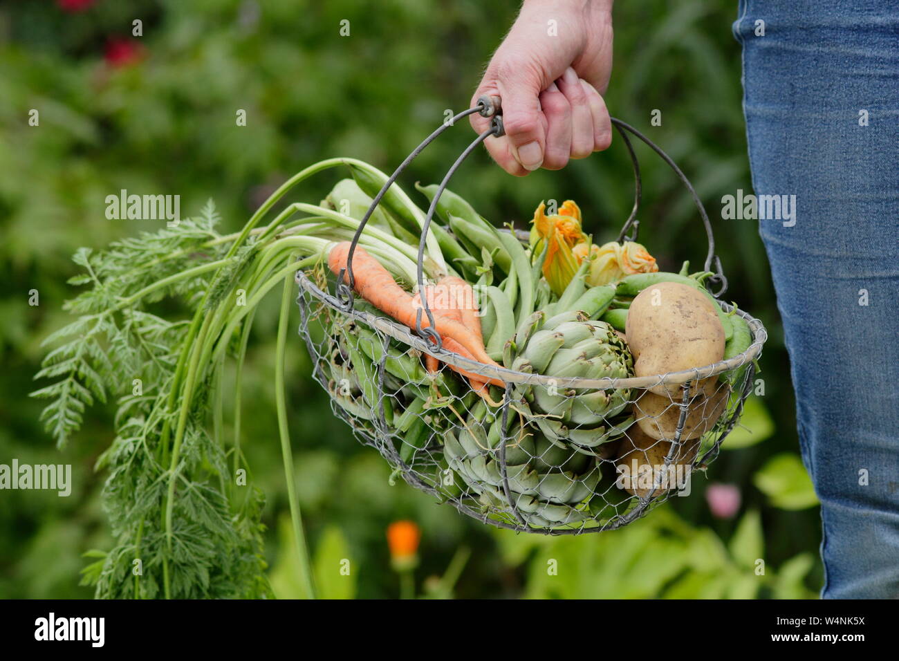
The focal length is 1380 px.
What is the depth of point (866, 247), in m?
1.028
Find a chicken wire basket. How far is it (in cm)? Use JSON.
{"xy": [526, 410], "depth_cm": 91.6}
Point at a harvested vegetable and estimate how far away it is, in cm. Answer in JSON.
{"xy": [673, 334], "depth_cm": 93.4}
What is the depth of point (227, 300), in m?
1.117
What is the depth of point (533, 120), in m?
0.973
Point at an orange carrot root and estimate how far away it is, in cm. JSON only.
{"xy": [407, 308], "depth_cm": 97.9}
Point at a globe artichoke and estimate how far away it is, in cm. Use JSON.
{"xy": [527, 469], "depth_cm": 95.6}
